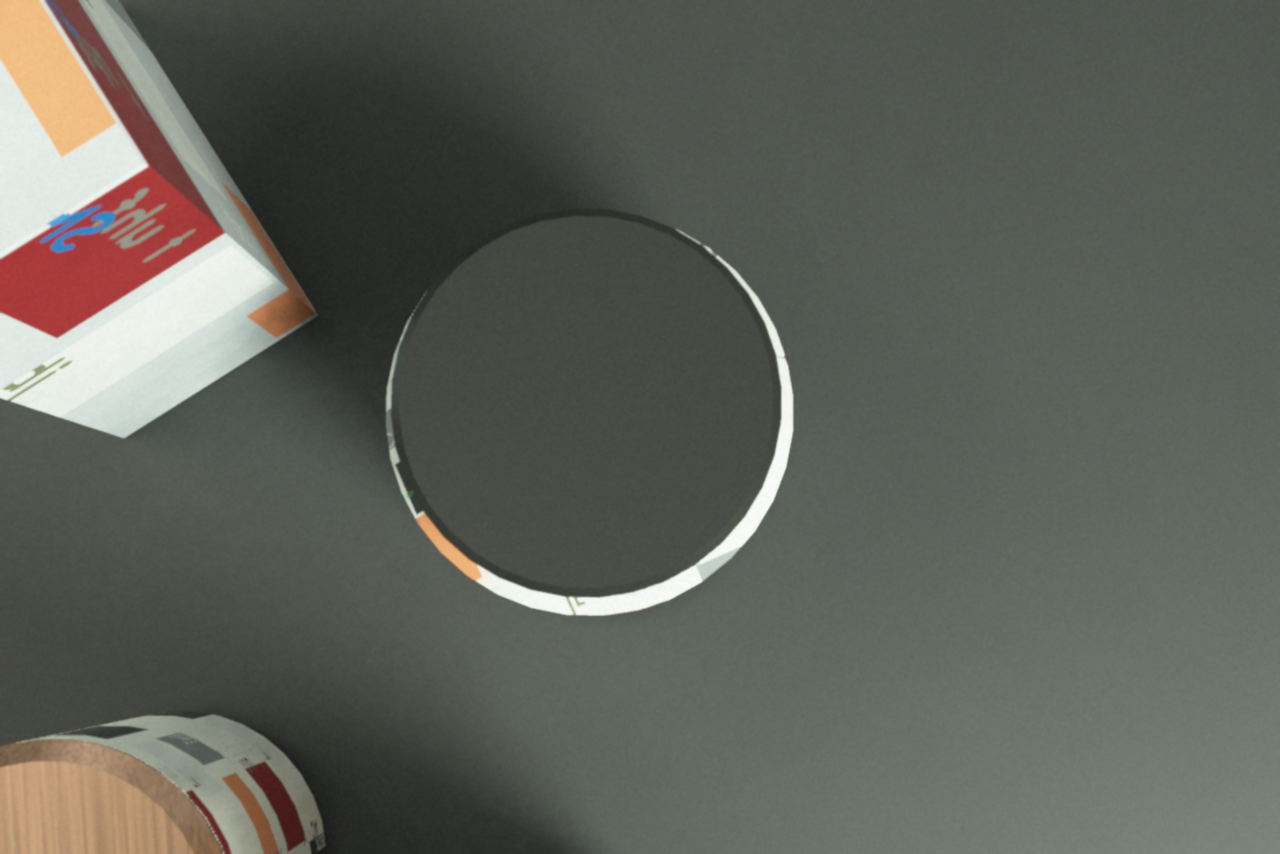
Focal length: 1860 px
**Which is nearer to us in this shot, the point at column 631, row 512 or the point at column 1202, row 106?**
the point at column 631, row 512

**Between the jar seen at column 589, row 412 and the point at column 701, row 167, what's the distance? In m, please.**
0.123 meters

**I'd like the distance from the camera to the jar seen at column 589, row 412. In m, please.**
0.387 meters

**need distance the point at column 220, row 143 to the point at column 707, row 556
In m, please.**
0.184 meters

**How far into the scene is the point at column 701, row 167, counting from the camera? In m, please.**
0.488 meters

